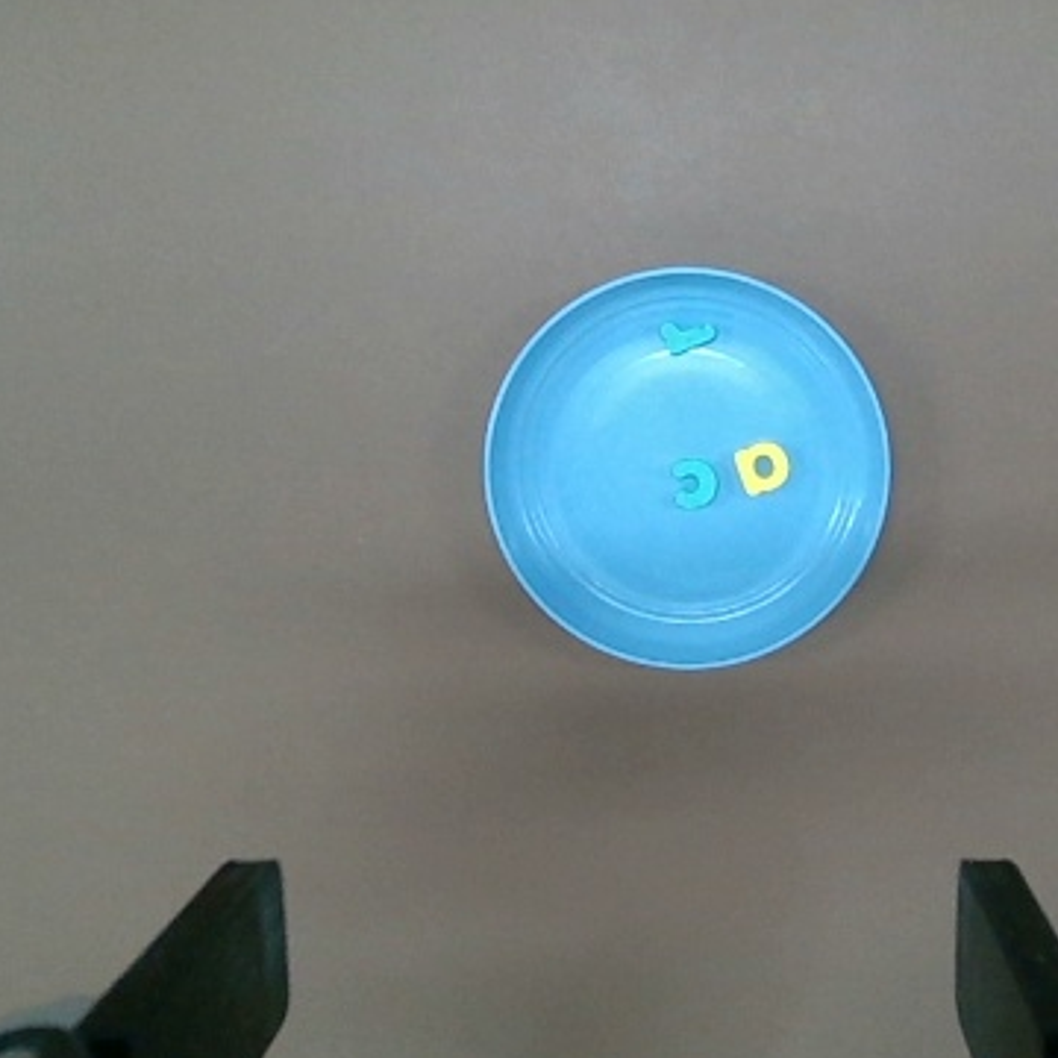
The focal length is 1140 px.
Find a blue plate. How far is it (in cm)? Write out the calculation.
Pixel: (683, 442)
Edge pixels: (545, 326), (828, 609)
Size in the image = √((828 - 545)² + (609 - 326)²) = 400 px
True size ≈ 19.5 cm
Distance from the camera = focal length · true size / size in the image = 1140 · 19.5 / 400 = 55.6 cm
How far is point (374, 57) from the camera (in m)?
0.552
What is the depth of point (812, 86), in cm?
55.3
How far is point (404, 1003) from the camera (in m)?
0.618
